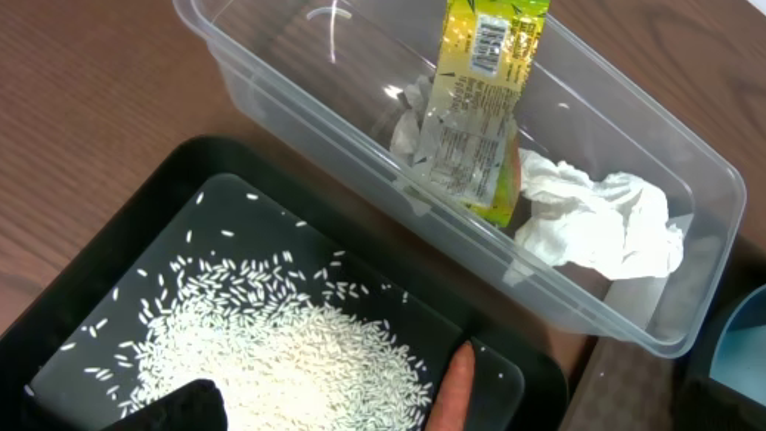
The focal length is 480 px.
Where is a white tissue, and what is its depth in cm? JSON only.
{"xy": [595, 226], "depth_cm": 30.4}
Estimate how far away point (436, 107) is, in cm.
27.0
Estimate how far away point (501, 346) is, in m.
0.322
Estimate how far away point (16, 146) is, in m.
0.264
